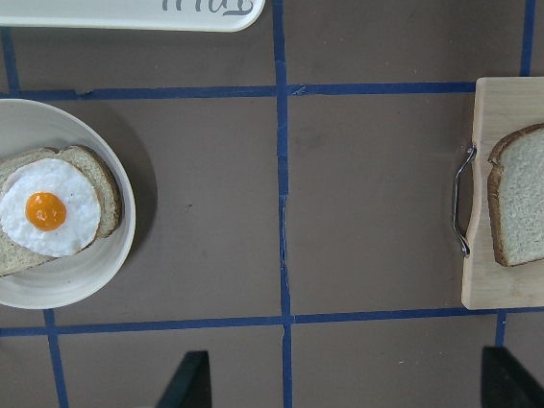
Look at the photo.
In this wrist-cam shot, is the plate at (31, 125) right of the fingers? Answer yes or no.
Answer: No
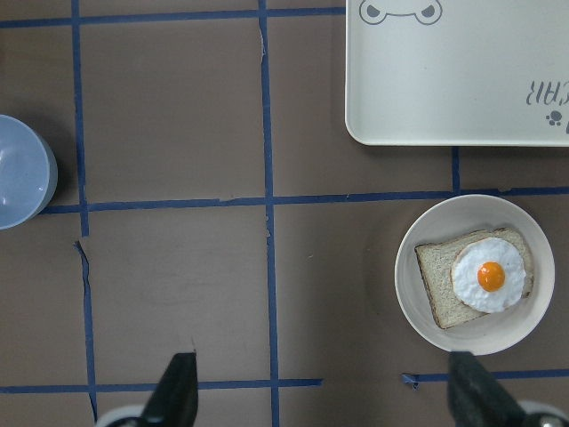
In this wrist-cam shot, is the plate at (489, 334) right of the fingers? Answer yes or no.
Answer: Yes
